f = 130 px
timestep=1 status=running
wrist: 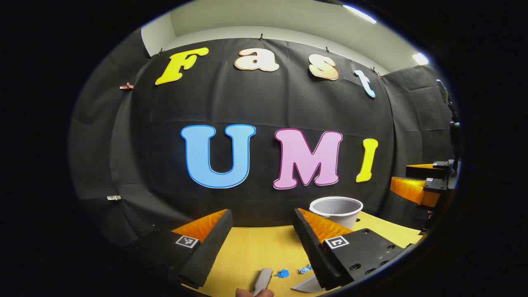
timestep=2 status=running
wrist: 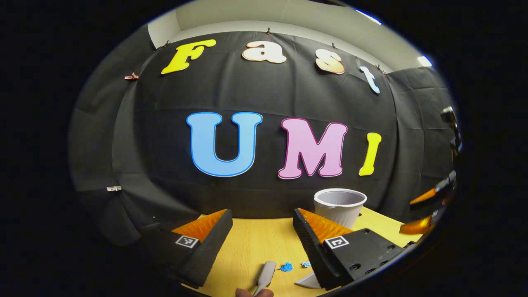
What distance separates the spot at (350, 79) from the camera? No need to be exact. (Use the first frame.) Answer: ~546 mm
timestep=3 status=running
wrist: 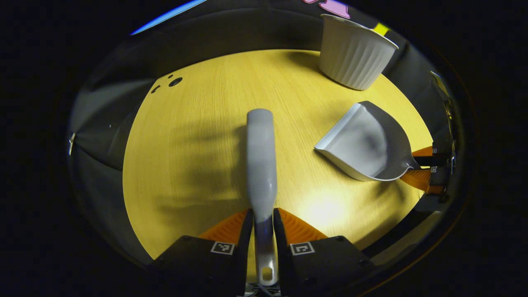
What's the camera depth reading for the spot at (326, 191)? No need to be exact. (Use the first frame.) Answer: ~571 mm
